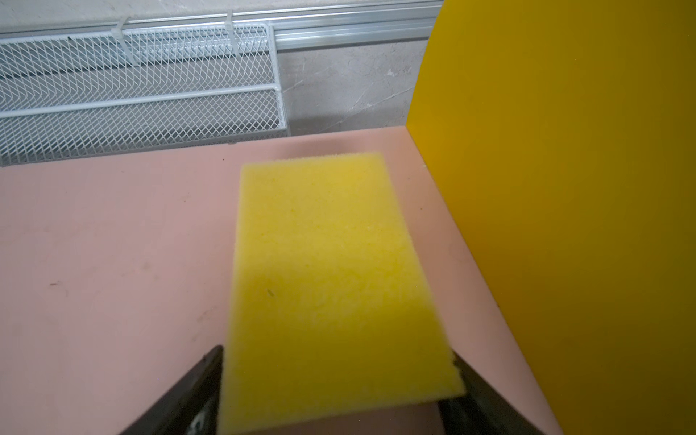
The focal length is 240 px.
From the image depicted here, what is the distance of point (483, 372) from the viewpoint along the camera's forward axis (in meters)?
0.096

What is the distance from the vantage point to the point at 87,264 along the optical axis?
0.121m

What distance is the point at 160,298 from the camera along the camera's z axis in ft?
0.369

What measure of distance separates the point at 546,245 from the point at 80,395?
0.179 metres

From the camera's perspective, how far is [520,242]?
0.095m

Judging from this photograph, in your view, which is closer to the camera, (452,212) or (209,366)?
(209,366)

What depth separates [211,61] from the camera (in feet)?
0.899

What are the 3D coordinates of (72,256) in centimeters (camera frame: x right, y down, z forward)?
(-13.2, 1.9, 12.4)

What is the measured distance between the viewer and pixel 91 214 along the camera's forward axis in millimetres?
138

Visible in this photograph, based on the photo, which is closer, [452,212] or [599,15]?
[599,15]

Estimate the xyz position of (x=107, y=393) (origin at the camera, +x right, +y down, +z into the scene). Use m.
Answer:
(-0.085, 0.063, 0.093)

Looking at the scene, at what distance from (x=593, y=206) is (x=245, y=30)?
0.306m

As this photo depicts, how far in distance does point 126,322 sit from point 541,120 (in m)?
0.179

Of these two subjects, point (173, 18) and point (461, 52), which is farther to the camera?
point (173, 18)

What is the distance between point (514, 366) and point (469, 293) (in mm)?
29

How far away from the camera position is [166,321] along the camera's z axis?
0.107 meters

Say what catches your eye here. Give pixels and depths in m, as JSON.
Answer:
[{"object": "yellow sponge", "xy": [331, 282], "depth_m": 0.089}, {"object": "yellow side panel", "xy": [565, 187], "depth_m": 0.077}]

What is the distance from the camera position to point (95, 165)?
0.160 meters
